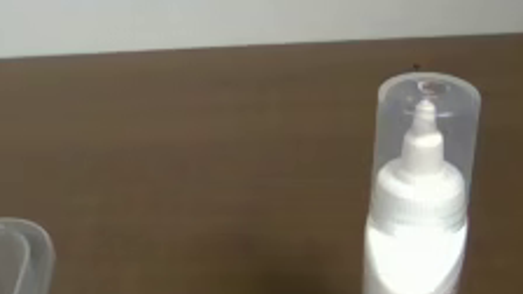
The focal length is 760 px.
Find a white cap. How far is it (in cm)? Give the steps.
Pixel: (421, 183)
Opposite edges: (417, 106), (417, 225)
Size in pixels = 225 - 106 = 119 px
Real size ≈ 3.4 cm
Depth = focal length * real size / size in pixels = 760 * 3.4 / 119 = 21.7 cm
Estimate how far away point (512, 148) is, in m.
0.462
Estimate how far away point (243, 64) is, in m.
0.600
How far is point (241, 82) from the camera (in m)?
0.570
